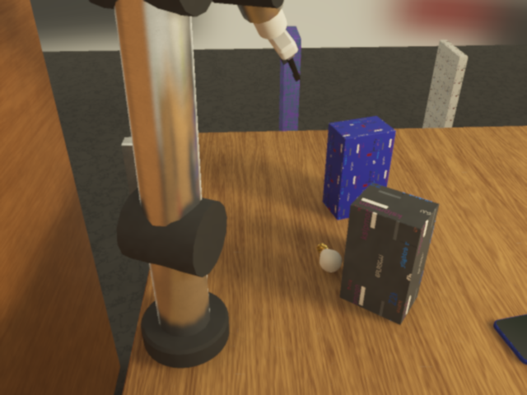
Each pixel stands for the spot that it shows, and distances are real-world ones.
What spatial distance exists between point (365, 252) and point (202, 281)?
22.9 centimetres

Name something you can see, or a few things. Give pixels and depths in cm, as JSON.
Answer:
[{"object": "box", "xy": [356, 160], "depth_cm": 86.2}]

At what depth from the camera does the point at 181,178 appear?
1.724 feet

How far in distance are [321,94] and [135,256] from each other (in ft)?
11.263

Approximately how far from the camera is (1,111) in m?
0.919

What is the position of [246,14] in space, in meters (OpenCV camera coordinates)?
(-0.025, -0.273, 0.736)

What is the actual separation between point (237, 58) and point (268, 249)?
3976 millimetres

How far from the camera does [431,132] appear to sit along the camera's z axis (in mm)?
1234

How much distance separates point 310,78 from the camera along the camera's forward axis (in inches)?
162.83

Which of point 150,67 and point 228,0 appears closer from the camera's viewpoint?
point 150,67

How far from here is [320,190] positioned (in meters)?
1.011

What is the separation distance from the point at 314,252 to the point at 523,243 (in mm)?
368

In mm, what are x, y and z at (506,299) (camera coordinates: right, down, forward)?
(371, 155, 753)

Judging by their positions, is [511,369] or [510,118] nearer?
[511,369]

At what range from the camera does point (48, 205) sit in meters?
1.132

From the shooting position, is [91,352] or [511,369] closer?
[511,369]

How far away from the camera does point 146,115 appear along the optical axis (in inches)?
19.04

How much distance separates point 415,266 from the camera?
65.9 cm
